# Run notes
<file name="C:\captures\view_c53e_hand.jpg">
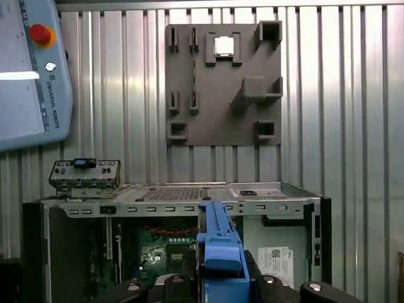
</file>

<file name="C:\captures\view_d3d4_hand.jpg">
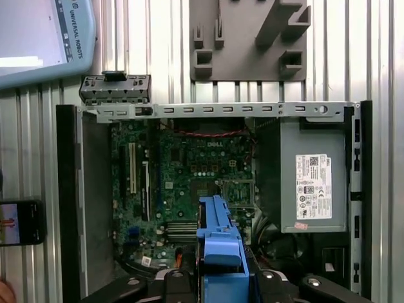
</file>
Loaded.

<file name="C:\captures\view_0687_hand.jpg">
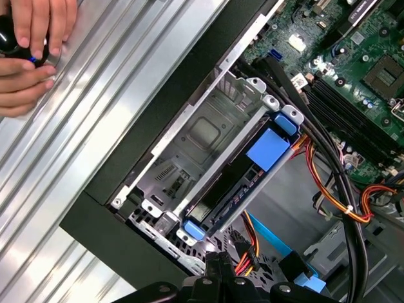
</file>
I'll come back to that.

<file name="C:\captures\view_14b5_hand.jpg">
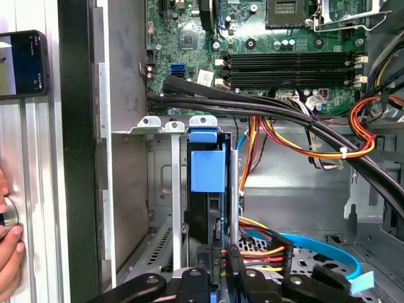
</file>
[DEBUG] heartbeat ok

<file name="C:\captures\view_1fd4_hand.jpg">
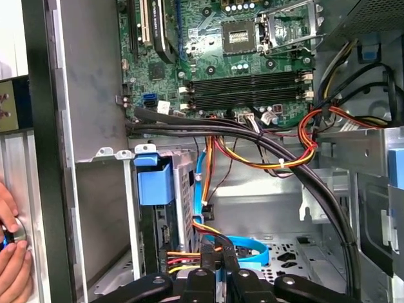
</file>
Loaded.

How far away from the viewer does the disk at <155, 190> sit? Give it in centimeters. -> roughly 20.0 centimetres
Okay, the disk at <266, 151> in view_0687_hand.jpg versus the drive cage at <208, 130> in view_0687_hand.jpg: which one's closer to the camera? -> the disk
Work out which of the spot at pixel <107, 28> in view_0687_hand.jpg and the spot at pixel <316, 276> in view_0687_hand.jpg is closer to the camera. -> the spot at pixel <316, 276> in view_0687_hand.jpg
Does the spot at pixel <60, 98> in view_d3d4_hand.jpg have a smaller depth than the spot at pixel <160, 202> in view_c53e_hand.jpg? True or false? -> false
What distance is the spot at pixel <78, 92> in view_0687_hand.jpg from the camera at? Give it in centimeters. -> roughly 35.8 centimetres
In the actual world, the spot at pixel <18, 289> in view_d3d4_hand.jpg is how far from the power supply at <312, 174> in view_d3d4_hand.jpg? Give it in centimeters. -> roughly 55.3 centimetres
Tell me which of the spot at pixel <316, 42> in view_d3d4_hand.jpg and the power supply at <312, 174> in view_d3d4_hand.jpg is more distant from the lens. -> the spot at pixel <316, 42> in view_d3d4_hand.jpg
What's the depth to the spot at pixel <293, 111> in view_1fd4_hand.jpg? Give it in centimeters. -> roughly 32.0 centimetres
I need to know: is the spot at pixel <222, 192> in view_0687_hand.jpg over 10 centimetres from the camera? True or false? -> true
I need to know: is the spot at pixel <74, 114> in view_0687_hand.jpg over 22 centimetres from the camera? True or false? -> true
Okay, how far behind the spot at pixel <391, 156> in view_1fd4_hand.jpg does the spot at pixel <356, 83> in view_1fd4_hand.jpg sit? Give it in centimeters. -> roughly 14.9 centimetres
